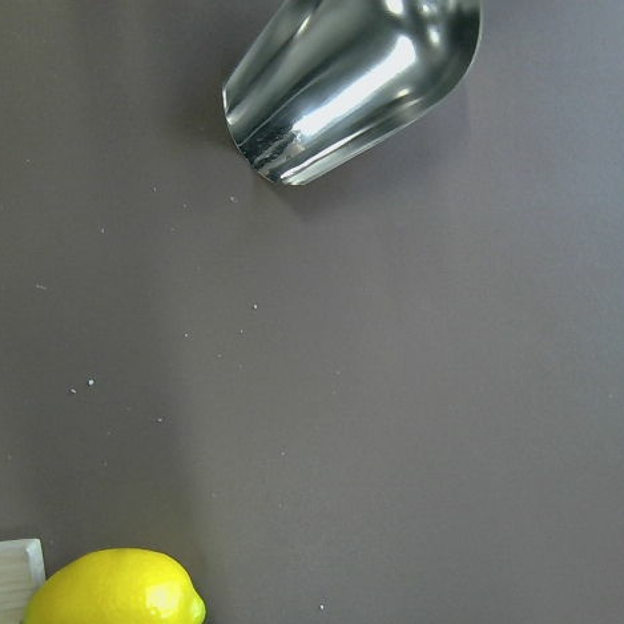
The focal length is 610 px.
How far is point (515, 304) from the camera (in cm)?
36.6
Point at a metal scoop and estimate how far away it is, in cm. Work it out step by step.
Location: (337, 73)
Opposite edges: (222, 92), (447, 92)
Apparent size = 447 - 222 = 225 px
Physical size ~ 12.1 cm
Distance from the camera = focal length * physical size / apparent size = 610 * 12.1 / 225 = 32.8 cm
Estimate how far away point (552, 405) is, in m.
0.369
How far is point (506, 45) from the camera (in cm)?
36.1
